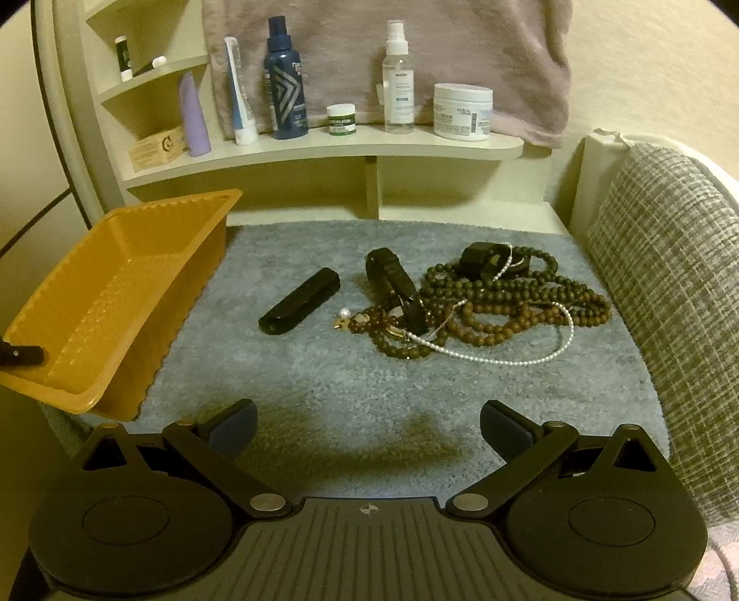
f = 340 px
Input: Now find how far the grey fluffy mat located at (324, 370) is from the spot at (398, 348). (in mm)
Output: I'd say 56 millimeters.
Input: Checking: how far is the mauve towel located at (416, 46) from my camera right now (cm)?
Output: The mauve towel located at (416, 46) sits about 29 centimeters away.
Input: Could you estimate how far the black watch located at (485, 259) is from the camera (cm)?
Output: About 27 centimeters from the camera.
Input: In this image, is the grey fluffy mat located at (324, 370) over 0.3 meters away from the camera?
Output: No.
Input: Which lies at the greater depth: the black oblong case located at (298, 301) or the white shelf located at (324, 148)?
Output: The white shelf, it's more distant.
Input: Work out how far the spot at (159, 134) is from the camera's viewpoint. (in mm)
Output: The spot at (159, 134) sits about 349 millimeters away.
